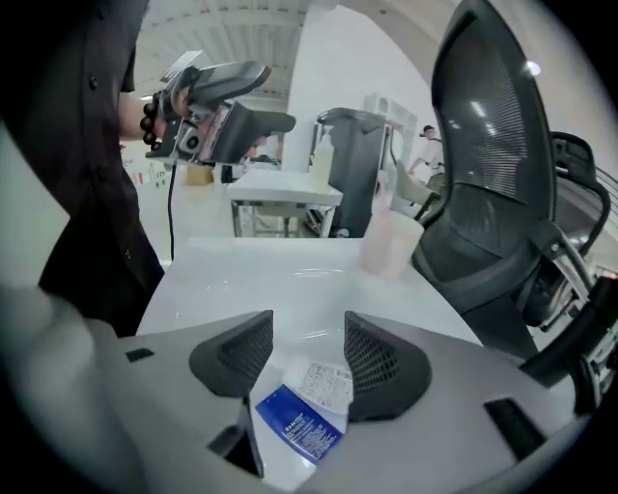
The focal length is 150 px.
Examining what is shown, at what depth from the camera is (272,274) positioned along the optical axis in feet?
0.665

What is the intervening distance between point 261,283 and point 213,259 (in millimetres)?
91

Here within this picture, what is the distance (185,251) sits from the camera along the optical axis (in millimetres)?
202

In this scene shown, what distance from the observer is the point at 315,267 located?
0.226 meters

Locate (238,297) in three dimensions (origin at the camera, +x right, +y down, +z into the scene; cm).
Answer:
(-8.8, 6.8, 16.2)

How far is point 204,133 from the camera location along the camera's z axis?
0.143 meters

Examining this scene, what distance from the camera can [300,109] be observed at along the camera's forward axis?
108.9 centimetres

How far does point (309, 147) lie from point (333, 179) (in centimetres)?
52.2

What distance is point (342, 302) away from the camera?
0.179 m

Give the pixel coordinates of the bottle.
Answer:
(323,388)

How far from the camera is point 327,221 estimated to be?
0.702 metres

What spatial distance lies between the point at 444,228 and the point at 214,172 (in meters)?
5.169

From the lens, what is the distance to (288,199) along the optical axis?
1.883 feet

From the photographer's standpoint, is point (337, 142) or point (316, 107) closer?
point (337, 142)

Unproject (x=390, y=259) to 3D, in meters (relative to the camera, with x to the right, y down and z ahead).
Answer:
(0.120, 0.025, 0.201)

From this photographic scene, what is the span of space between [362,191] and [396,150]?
0.459 m

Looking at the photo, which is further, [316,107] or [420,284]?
[316,107]

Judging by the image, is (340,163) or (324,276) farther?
(340,163)
